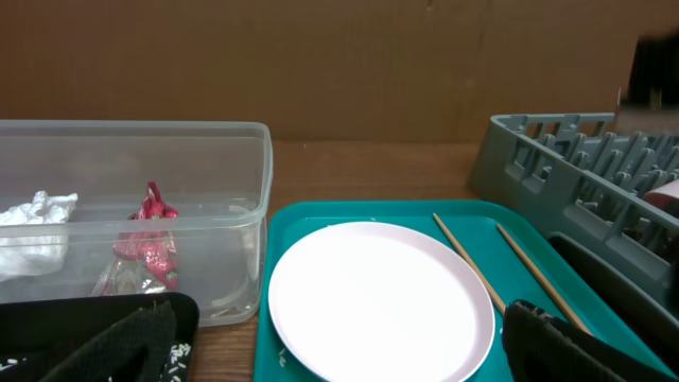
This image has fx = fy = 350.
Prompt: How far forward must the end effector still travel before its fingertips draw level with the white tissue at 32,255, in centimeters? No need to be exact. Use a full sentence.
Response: The fingertips would draw level with the white tissue at 32,255 after a forward move of 11 cm.

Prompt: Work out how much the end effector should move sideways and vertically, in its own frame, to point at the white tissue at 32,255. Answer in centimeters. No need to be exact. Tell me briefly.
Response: You'd move 20 cm left and 6 cm down.

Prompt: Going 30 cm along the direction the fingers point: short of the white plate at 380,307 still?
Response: No

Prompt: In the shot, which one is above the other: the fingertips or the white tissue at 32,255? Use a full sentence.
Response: The white tissue at 32,255 appears above the fingertips in the shot.

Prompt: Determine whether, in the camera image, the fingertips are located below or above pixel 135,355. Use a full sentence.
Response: In the camera image, the fingertips are above pixel 135,355.

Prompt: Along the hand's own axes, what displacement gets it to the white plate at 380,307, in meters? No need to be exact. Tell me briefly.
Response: Shift 0.03 m right, 0.15 m down and 0.15 m forward.

